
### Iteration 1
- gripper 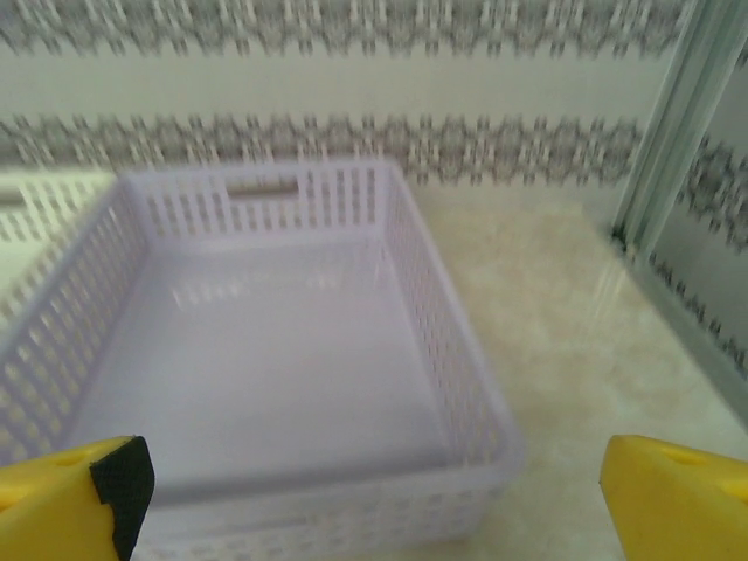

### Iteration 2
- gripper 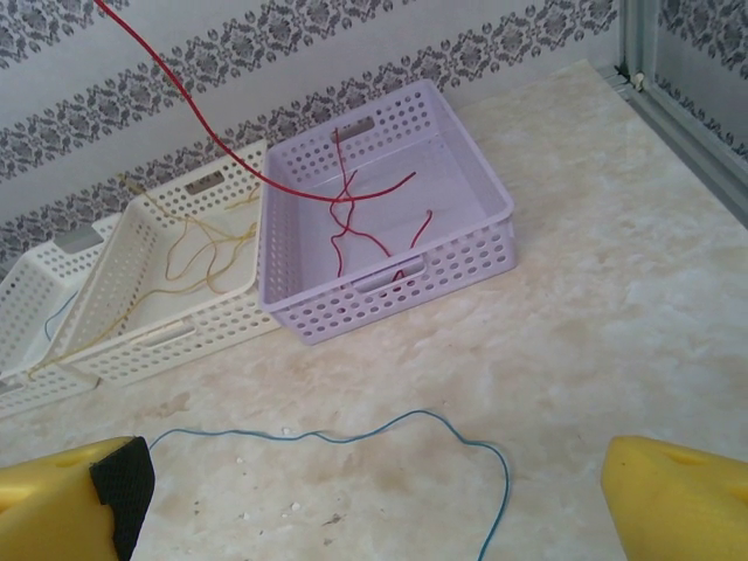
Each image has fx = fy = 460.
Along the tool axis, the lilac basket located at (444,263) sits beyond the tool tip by 33 cm.
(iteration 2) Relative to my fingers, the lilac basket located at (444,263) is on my right.
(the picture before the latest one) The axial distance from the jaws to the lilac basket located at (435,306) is 20 cm.
